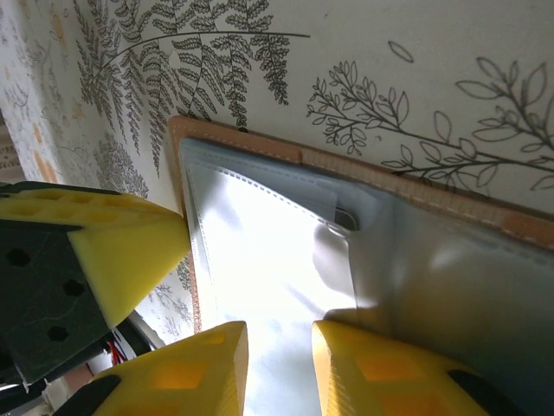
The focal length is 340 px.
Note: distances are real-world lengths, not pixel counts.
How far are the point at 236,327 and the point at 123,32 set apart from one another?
11.7cm

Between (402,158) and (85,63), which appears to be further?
(85,63)

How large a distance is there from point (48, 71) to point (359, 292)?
0.243 metres

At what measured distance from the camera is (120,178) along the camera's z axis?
0.186 metres

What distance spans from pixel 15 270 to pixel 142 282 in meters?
0.036

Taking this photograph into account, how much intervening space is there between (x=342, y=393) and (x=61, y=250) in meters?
0.089

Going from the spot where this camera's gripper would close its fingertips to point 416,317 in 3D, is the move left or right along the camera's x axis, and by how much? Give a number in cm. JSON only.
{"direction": "right", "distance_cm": 2.8}

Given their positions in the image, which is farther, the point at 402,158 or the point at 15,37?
the point at 15,37

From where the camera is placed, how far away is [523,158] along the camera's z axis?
0.051 meters

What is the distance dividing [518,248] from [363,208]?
2.8 centimetres

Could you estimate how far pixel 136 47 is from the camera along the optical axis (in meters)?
0.125

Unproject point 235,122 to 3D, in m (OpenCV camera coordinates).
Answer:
(-0.013, -0.025, 0.098)

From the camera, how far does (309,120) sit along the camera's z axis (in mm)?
79

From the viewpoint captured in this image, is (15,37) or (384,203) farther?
(15,37)

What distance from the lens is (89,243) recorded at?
10.2 cm

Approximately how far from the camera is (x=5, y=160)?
0.507 meters

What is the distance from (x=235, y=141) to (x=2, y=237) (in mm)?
72

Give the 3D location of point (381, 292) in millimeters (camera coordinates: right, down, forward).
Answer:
(23, 19, 76)

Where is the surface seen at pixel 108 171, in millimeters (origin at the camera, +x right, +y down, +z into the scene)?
(-100, -21, 196)

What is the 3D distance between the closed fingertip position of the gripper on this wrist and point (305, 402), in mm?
38

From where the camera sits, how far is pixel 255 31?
0.266 feet

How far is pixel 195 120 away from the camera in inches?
4.39

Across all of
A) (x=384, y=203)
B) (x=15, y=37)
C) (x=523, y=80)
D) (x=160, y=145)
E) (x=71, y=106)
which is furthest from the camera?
(x=15, y=37)

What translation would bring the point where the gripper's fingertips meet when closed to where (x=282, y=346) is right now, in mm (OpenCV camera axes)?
(0, 10, 19)

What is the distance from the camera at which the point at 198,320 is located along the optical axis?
167 mm

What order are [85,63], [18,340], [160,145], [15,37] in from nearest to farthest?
1. [18,340]
2. [160,145]
3. [85,63]
4. [15,37]

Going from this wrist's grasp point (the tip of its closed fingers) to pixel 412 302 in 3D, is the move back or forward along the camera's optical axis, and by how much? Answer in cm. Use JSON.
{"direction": "back", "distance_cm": 2.2}
